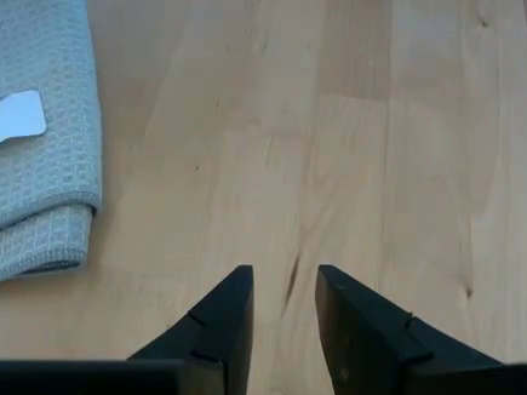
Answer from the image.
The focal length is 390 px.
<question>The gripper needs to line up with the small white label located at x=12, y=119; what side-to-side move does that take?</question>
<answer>Left: 145 mm.</answer>
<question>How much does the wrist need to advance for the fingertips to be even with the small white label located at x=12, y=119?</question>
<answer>135 mm.</answer>
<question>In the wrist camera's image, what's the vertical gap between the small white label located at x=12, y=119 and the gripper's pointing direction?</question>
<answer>Up: 34 mm.</answer>
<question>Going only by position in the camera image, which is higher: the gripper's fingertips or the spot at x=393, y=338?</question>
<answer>The gripper's fingertips.</answer>
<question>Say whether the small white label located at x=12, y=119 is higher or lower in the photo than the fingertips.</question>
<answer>Higher.</answer>
